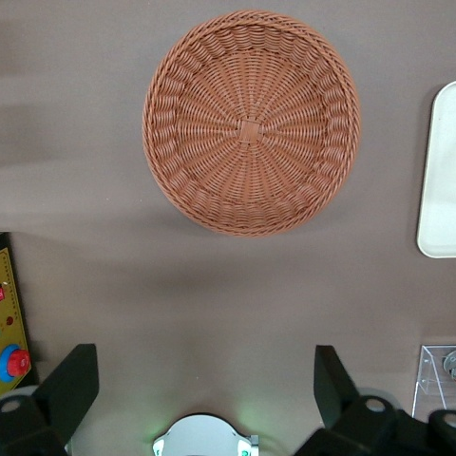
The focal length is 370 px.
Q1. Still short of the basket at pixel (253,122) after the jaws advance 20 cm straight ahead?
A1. yes

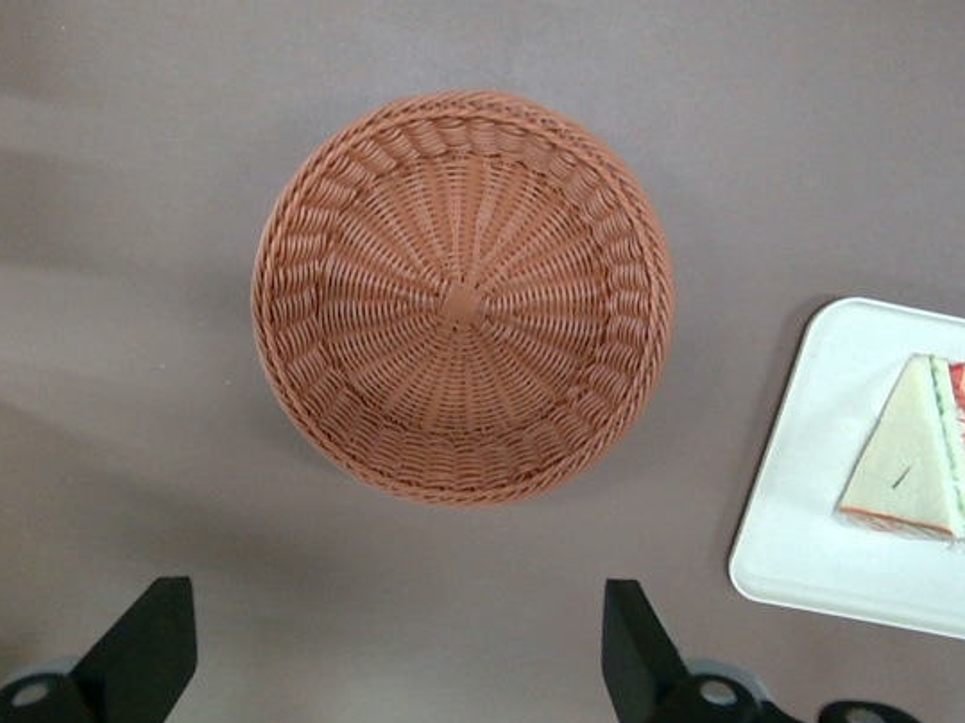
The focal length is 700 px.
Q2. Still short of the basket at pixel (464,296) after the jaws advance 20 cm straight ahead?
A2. yes

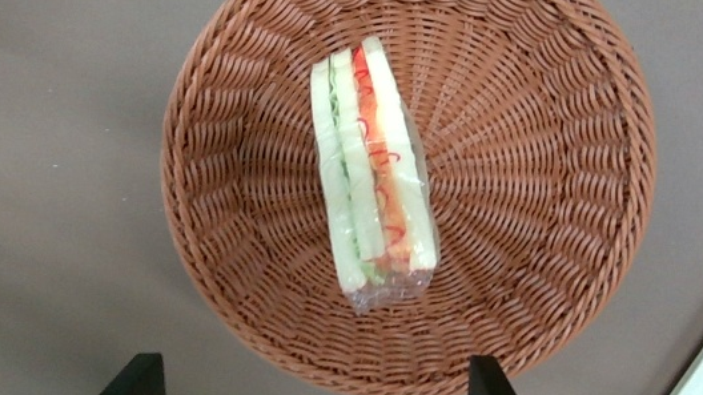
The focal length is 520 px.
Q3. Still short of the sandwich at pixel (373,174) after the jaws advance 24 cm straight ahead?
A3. no

